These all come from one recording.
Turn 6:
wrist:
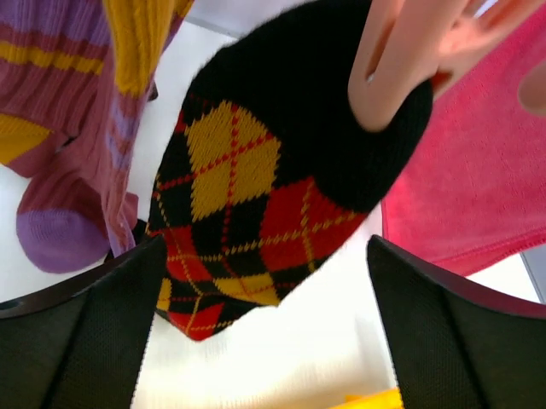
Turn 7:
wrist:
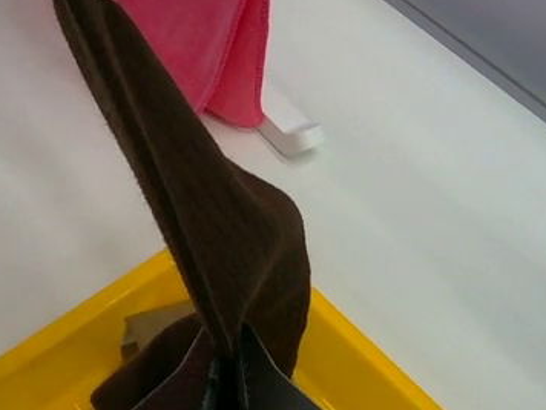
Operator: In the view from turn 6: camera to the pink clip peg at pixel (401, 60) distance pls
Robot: 0.079 meters or so.
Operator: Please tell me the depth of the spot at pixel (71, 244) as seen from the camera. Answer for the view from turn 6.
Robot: Estimated at 0.248 meters.
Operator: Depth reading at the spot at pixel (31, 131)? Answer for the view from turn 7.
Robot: 0.444 meters from the camera.
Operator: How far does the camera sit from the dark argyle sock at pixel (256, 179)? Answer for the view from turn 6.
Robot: The camera is 0.117 meters from the dark argyle sock at pixel (256, 179).
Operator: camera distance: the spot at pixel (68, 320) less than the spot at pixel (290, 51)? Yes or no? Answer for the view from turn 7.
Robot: yes
